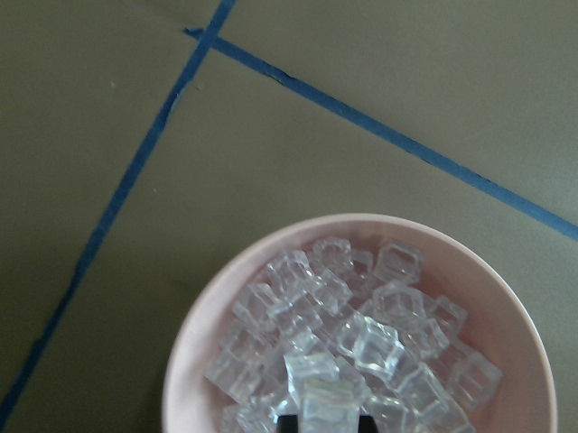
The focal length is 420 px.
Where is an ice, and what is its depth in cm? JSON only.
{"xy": [400, 261], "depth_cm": 26.5}
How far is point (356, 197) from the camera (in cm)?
32.3
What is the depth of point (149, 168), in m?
0.323
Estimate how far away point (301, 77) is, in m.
0.329
